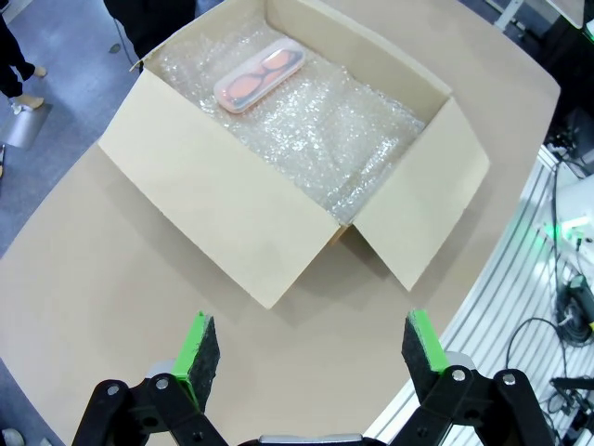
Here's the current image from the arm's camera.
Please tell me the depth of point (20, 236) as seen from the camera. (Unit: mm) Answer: 417 mm
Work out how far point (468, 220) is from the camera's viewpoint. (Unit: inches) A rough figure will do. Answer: 19 in
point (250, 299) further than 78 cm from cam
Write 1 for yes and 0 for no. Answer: 0
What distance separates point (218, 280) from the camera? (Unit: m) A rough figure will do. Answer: 0.43 m
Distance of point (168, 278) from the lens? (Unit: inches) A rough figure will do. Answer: 17 in
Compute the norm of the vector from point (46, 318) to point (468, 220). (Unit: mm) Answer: 666 mm
